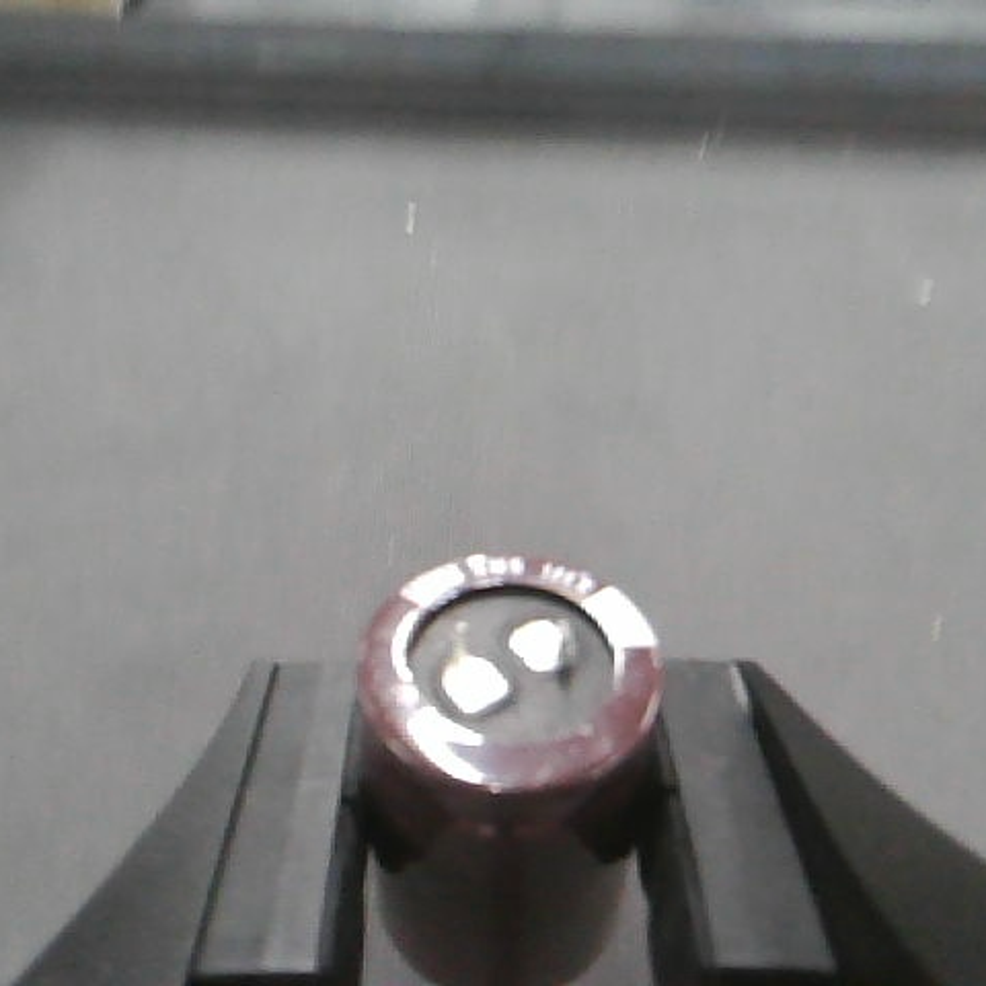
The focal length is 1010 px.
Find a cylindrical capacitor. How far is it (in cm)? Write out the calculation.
Pixel: (510, 678)
Edges: (364, 770), (646, 770)
Span in the image = 646 - 364 = 282 px
Real span: about 2.6 cm
Distance from the camera = focal length * real span / span in the image = 1010 * 2.6 / 282 = 9.3 cm
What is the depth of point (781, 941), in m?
0.07
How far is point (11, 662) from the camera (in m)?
0.41
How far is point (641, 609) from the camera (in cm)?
43.2
